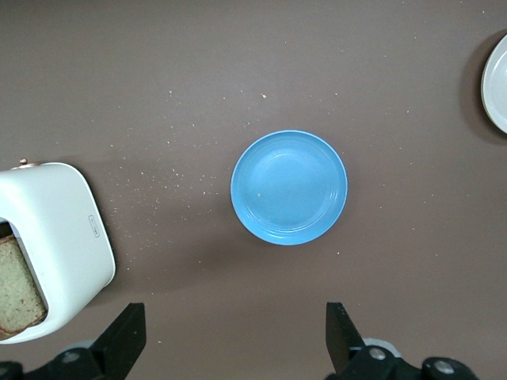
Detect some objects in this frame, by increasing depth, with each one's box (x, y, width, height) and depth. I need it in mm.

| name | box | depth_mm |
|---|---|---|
| bread slice | [0, 235, 47, 105] | 364 |
| white toaster | [0, 163, 115, 181] | 405 |
| blue plate | [231, 131, 117, 114] | 535 |

